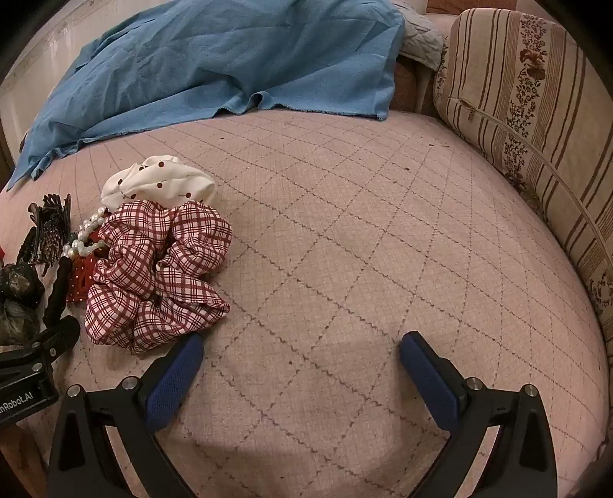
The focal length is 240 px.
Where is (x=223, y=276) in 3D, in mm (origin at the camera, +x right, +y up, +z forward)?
(-46, -7, 131)

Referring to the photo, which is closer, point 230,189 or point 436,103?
point 230,189

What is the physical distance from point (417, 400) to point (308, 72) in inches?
18.78

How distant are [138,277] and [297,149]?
19.9 centimetres

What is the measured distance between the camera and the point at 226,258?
0.454 ft

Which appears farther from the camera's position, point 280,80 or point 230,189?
point 280,80

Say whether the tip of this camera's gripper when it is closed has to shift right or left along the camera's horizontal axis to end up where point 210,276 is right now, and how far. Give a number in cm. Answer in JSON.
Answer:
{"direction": "left", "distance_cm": 5.5}

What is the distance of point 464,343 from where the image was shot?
0.11 meters

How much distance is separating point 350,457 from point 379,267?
106mm

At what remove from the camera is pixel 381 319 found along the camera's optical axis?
118mm

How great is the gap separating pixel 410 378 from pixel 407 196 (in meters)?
0.15

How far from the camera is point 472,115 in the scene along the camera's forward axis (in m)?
0.28

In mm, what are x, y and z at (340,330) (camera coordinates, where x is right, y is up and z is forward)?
(19, -33, 113)

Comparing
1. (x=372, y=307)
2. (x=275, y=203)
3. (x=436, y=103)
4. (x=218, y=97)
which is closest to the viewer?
(x=372, y=307)

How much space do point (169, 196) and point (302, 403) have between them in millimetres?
124

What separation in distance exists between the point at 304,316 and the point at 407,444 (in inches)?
3.32

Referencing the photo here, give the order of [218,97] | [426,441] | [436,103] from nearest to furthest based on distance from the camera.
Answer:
[426,441]
[218,97]
[436,103]

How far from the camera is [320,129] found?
0.27m

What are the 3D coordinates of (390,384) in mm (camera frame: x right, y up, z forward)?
(41, -57, 96)

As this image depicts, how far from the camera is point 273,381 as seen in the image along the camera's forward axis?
0.319 ft

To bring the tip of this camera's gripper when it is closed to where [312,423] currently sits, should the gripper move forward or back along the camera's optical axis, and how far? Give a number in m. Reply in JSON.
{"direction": "back", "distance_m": 0.044}

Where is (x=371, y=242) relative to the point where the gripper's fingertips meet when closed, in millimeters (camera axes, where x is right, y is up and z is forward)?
(44, 51, 21)

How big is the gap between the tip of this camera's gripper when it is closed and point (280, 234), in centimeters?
6.2

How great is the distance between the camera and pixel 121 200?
0.10m

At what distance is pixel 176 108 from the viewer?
306mm

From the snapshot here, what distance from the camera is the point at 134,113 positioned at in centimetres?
29.1
